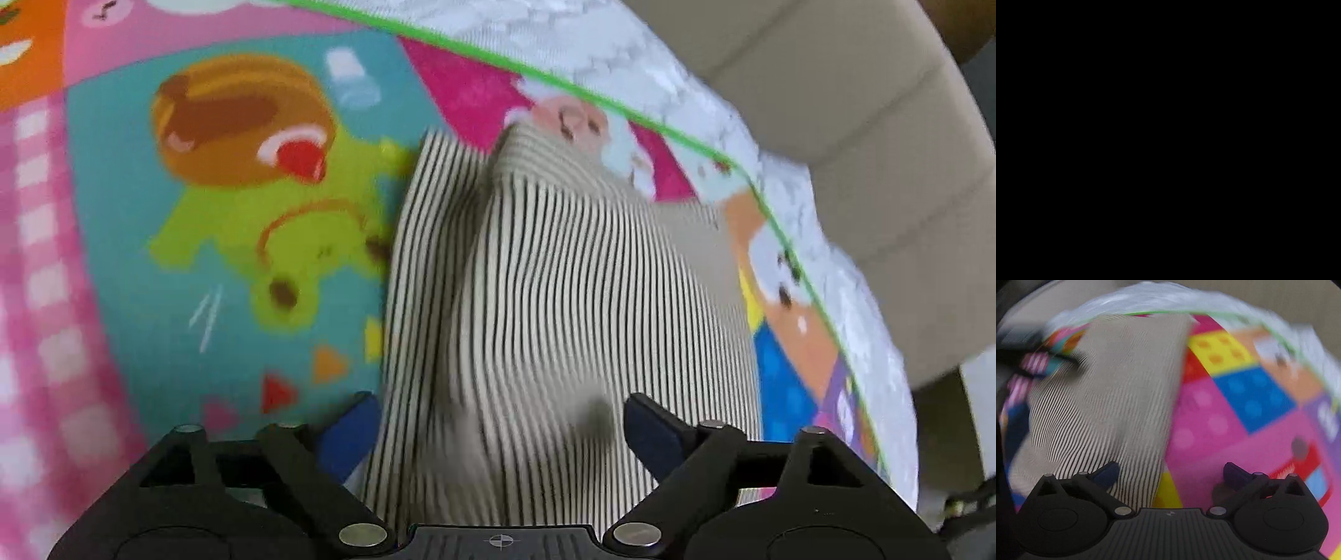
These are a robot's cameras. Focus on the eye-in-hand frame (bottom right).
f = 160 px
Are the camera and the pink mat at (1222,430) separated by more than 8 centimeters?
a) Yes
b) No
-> a) Yes
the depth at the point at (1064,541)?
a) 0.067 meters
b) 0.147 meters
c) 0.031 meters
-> c) 0.031 meters
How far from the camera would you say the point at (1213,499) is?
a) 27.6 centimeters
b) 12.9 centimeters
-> b) 12.9 centimeters
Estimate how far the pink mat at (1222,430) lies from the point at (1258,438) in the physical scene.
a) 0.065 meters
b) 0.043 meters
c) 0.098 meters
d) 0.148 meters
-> b) 0.043 meters
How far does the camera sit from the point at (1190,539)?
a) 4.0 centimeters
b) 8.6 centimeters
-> a) 4.0 centimeters
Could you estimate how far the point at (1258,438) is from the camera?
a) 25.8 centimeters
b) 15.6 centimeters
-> b) 15.6 centimeters
